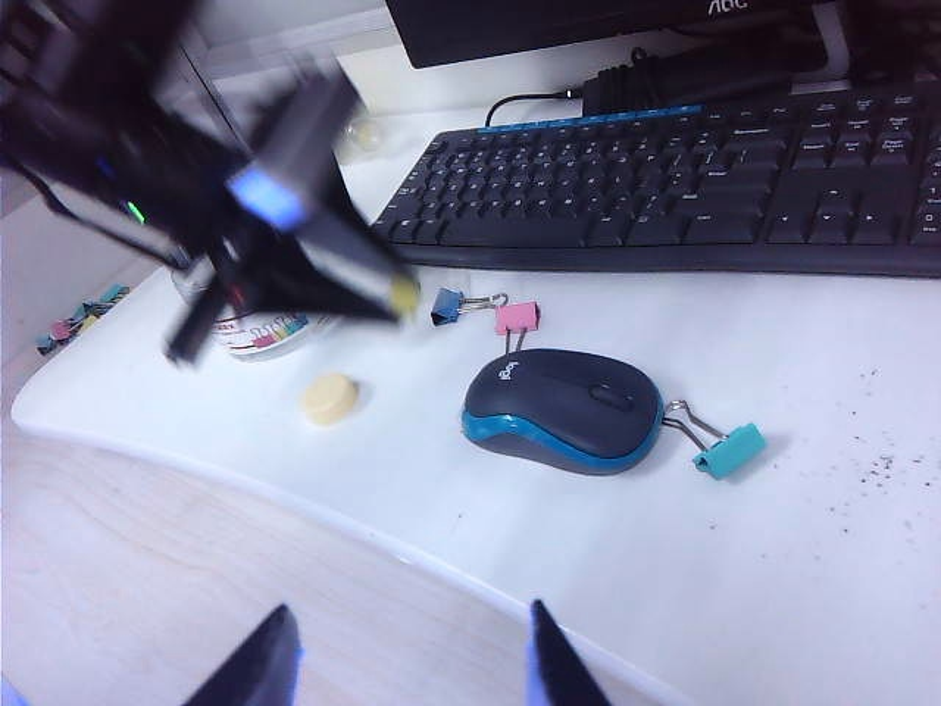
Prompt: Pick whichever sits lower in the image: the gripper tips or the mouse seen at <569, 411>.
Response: the gripper tips

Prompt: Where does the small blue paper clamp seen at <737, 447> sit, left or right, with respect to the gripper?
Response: right

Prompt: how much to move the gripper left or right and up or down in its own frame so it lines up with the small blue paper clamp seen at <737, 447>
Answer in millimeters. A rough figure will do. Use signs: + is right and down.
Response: 111, 95

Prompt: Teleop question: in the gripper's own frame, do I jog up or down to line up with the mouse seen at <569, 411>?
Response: down

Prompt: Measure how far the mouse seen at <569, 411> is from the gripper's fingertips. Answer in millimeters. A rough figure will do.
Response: 207

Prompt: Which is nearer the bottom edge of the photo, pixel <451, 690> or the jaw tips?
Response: pixel <451, 690>

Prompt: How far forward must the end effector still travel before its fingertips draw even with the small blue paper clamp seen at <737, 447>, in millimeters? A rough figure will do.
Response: 152

